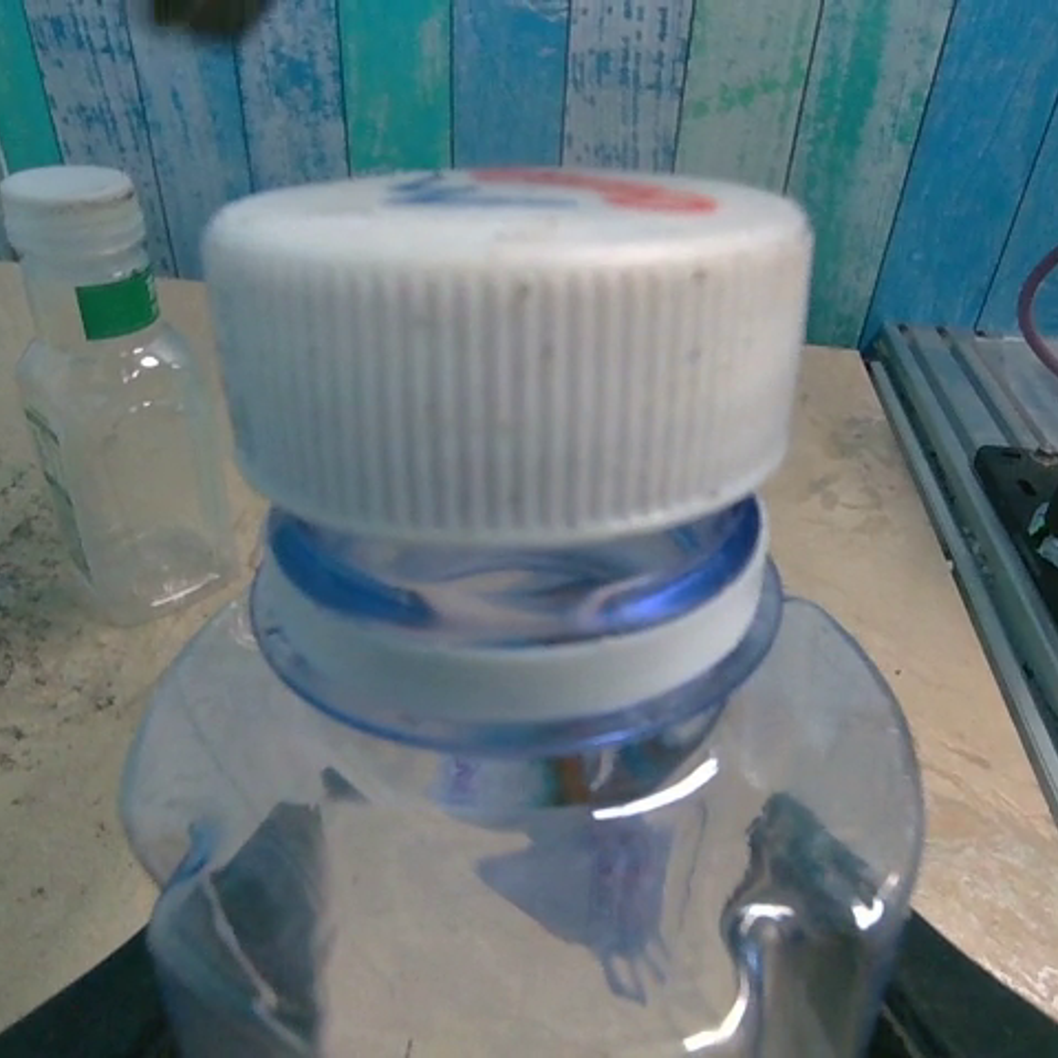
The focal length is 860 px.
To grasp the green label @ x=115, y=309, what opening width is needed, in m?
~0.017 m.
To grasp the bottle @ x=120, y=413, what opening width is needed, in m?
~0.060 m.
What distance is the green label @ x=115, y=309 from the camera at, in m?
~0.284 m.
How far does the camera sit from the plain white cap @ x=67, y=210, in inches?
~10.3 in.
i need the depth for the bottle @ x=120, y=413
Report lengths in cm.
~29.8 cm.
